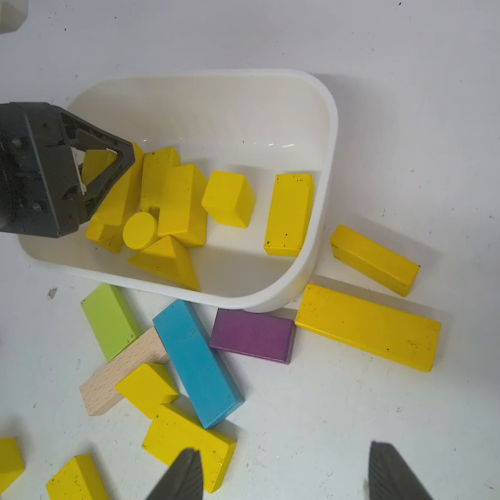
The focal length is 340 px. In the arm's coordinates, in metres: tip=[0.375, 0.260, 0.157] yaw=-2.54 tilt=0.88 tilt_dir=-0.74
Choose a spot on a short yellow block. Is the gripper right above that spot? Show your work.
Short yellow block: at (399, 335)
Where the gripper would land: (323, 434)
Error right in the picture: about 0.053 m
Error up in the picture: about 0.057 m
Picture right, in the arm's axes = (cos(yaw), sin(yaw)) = (cos(-2.54), sin(-2.54)) = (-0.824, -0.566)
Picture up, in the arm's axes = (-sin(yaw), cos(yaw)) = (0.566, -0.824)
Move = error right * picture right + error up * picture up = 0.053 * (-0.824, -0.566) + 0.057 * (0.566, -0.824) = (-0.011, -0.077) m
Goal = tip + move = (0.375, 0.260) + (-0.011, -0.077) = (0.364, 0.183) m
Length of the move = sqrt((-0.011)^2 + (-0.077)^2) = 0.078 m
Lined up (within 0.02 m)? 0.078 >= 0.02, so no
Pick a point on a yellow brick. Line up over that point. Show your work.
Yellow brick: at (175, 433)
Where the gripper would land: (323, 434)
Error right in the picture: about -0.099 m
Error up in the picture: about -0.001 m
Picture right, in the arm's axes = (cos(yaw), sin(yaw)) = (cos(-2.54), sin(-2.54)) = (-0.824, -0.566)
Picture up, in the arm's axes = (-sin(yaw), cos(yaw)) = (0.566, -0.824)
Move = error right * picture right + error up * picture up = -0.099 * (-0.824, -0.566) + (-0.001) * (0.566, -0.824) = (0.081, 0.057) m
Goal = tip + move = (0.375, 0.260) + (0.081, 0.057) = (0.456, 0.317) m
Length of the move = sqrt(0.081^2 + 0.057^2) = 0.099 m
Lined up before moving (within 0.02 m)? 0.099 >= 0.02, so no
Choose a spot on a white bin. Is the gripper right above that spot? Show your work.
White bin: at (250, 123)
Where the gripper would land: (323, 434)
Error right in the picture: about -0.044 m
Error up in the picture: about 0.226 m
Picture right, in the arm's axes = (cos(yaw), sin(yaw)) = (cos(-2.54), sin(-2.54)) = (-0.824, -0.566)
Picture up, in the arm's axes = (-sin(yaw), cos(yaw)) = (0.566, -0.824)
Move = error right * picture right + error up * picture up = -0.044 * (-0.824, -0.566) + 0.226 * (0.566, -0.824) = (0.164, -0.161) m
Goal = tip + move = (0.375, 0.260) + (0.164, -0.161) = (0.539, 0.099) m
Length of the move = sqrt(0.164^2 + (-0.161)^2) = 0.230 m
Lined up (within 0.02 m)? 0.230 >= 0.02, so no
